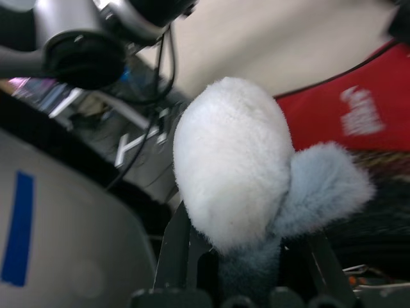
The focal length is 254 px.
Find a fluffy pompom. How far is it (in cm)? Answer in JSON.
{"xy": [233, 160], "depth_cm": 6.1}
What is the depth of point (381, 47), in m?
0.19
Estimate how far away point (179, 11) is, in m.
0.22
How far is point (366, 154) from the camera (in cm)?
15.7
